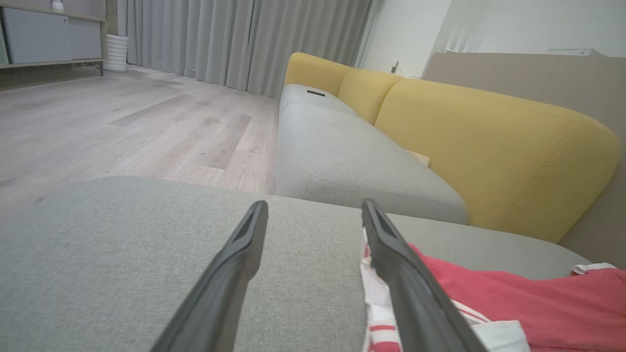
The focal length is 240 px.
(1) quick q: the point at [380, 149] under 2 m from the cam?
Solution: Yes
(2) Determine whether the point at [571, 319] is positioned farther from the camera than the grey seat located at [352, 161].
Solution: No
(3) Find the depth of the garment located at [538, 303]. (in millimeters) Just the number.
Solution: 261
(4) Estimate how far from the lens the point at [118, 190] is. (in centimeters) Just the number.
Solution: 32.7
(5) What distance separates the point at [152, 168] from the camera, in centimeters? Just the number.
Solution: 105.2
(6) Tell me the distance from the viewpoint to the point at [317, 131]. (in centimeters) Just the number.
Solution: 92.2
